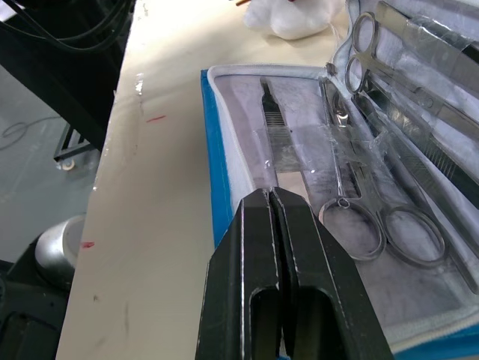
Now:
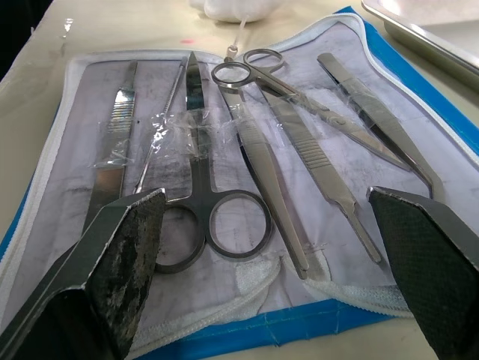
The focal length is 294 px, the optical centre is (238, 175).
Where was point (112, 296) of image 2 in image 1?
on the gripper
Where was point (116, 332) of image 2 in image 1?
on the gripper
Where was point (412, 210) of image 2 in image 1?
on the gripper
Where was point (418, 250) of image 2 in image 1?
on the gripper
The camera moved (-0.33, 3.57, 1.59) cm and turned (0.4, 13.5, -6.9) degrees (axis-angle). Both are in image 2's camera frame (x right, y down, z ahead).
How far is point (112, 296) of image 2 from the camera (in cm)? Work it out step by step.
Same point in image 1: it moves with the camera, so can't triangulate
Depth ≈ 6.1 cm
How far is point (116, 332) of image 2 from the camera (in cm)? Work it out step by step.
Same point in image 1: it moves with the camera, so can't triangulate
Depth ≈ 6.2 cm
